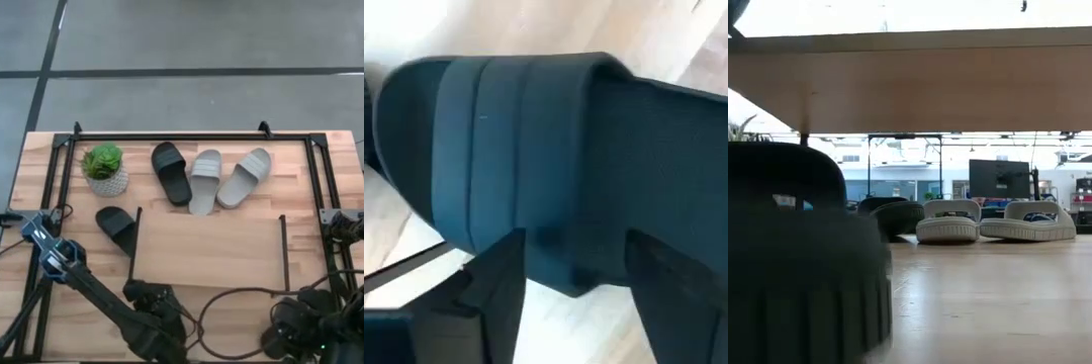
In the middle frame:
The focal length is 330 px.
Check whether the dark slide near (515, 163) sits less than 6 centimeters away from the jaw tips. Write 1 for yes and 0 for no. 1
